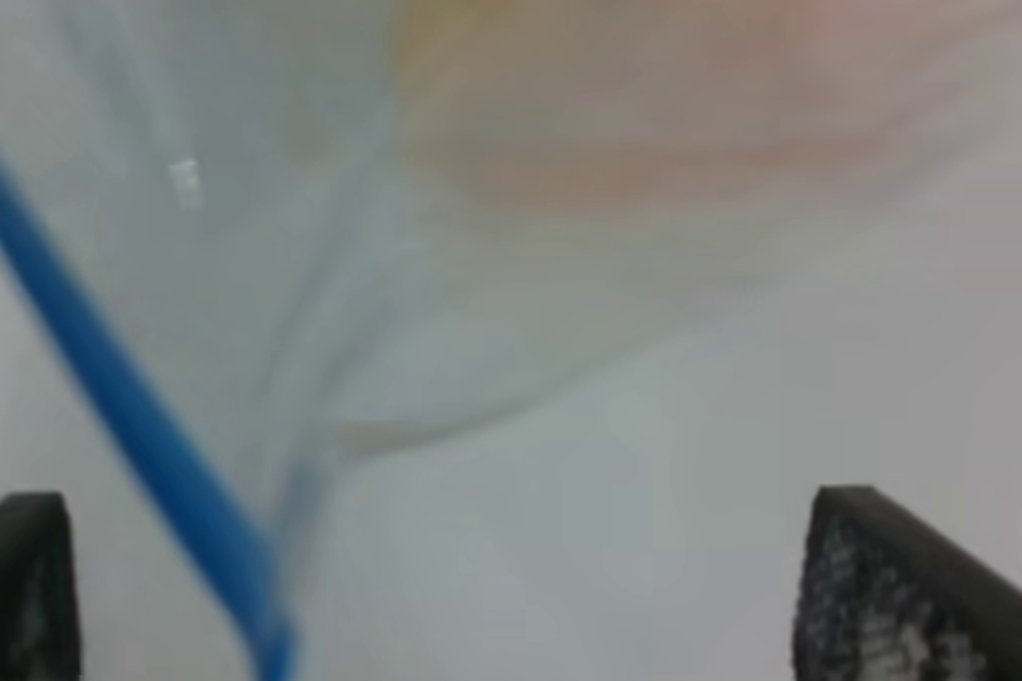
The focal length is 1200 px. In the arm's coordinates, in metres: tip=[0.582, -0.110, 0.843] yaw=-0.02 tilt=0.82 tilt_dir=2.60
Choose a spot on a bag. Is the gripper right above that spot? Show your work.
Bag: at (321, 212)
Where the gripper would land: (893, 433)
Gap right in the image ≈ -0.144 m
Gap up in the image ≈ 0.041 m
Image right, in the arm's axes = (cos(yaw), sin(yaw)) = (cos(-0.02), sin(-0.02)) = (1.000, -0.020)
Image up, in the arm's axes = (-sin(yaw), cos(yaw)) = (0.020, 1.000)
Move = gap right * image right + gap up * image up = -0.144 * (1.000, -0.020) + 0.041 * (0.020, 1.000) = (-0.143, 0.044) m
Goal = tip + move = (0.582, -0.110) + (-0.143, 0.044) = (0.439, -0.066) m
Distance to move = sqrt((-0.143)^2 + 0.044^2) = 0.150 m
Lined up (within 0.02 m)? 0.150 >= 0.02, so no
